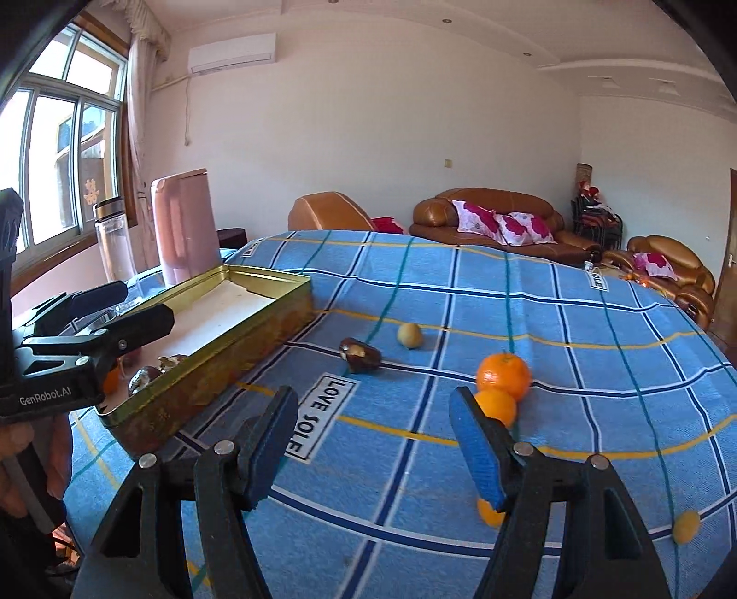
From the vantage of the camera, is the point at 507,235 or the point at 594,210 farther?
the point at 594,210

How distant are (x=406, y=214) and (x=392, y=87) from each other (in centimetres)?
136.3

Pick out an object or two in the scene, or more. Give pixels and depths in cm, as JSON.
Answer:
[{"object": "round orange tangerine", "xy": [503, 376], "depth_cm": 20.5}, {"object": "gold rectangular metal tray", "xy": [258, 318], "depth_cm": 26.3}, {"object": "blue checked cloth", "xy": [576, 350], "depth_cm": 26.5}]

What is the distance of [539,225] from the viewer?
2482 millimetres

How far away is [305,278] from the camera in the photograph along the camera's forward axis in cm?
34.7

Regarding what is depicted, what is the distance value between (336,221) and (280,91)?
5.636ft

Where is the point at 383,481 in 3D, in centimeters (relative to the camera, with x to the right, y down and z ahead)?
(0.7, 10.6, 16.1)

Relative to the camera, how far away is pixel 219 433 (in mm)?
187

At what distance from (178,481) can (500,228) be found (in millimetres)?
2671

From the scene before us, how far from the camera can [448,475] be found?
0.162 m

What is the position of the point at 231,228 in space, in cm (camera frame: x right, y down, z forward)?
(-128.9, -81.8, 227.8)

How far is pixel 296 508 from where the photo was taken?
14.1 cm

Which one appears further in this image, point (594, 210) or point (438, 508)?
point (594, 210)

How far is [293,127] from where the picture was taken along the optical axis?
202.5 centimetres

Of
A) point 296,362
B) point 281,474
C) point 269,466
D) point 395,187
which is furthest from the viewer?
point 395,187

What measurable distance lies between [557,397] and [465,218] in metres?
2.375

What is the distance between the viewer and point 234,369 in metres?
0.243

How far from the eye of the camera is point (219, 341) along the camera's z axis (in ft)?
0.724
